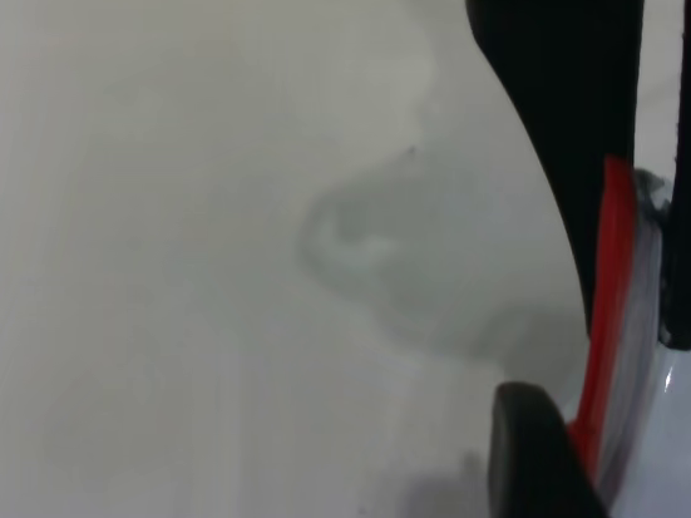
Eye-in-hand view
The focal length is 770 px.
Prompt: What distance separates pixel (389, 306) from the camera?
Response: Roughly 287 mm

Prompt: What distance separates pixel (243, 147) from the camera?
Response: Roughly 323 mm

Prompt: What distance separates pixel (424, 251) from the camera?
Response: Roughly 291 mm

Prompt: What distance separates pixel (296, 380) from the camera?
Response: Roughly 284 mm

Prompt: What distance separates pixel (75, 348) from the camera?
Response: Roughly 307 mm

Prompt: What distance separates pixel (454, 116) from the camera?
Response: Roughly 308 mm

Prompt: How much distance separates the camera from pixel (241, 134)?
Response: Roughly 325 mm

